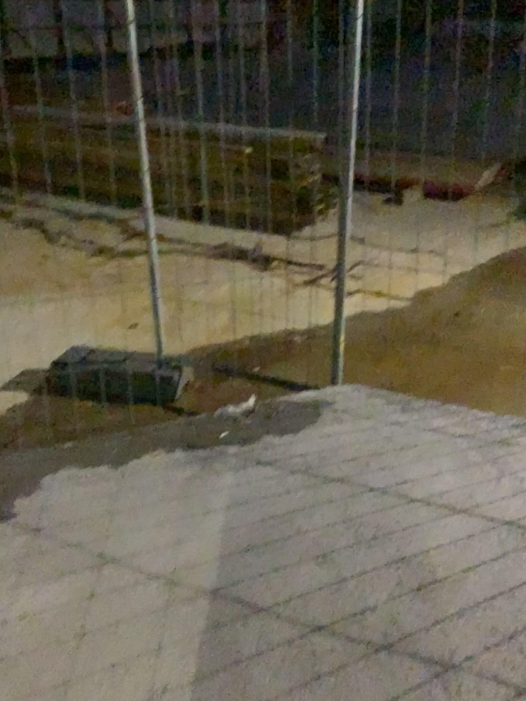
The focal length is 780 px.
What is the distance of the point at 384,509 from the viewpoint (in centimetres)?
238

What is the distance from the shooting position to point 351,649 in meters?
1.85

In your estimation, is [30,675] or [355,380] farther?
[355,380]

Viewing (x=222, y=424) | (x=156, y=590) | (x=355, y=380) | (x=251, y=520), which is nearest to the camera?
(x=156, y=590)

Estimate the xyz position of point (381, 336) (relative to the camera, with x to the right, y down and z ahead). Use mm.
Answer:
(650, -78, 4322)

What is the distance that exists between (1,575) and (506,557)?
1415 mm

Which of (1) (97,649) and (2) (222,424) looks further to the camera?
(2) (222,424)

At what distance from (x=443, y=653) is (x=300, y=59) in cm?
202

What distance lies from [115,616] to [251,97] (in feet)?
6.44

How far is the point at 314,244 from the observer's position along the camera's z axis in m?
3.13

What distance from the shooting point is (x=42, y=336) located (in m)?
4.27

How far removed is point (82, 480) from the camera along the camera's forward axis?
266cm

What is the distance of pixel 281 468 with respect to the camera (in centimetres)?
265

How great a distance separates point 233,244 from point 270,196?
0.25 meters

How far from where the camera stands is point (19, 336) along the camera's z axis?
4.27 metres

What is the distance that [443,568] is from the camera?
6.88 ft

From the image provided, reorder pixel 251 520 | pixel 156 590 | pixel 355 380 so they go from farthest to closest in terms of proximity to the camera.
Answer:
pixel 355 380
pixel 251 520
pixel 156 590

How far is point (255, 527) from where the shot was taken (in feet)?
7.68

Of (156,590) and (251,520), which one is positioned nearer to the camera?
(156,590)

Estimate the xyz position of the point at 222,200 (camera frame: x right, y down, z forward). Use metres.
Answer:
(-0.16, -0.61, 3.22)

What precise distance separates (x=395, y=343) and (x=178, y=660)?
2.68 metres

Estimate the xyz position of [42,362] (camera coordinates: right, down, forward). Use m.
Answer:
(-1.16, 0.06, 4.10)

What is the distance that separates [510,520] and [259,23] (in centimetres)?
197
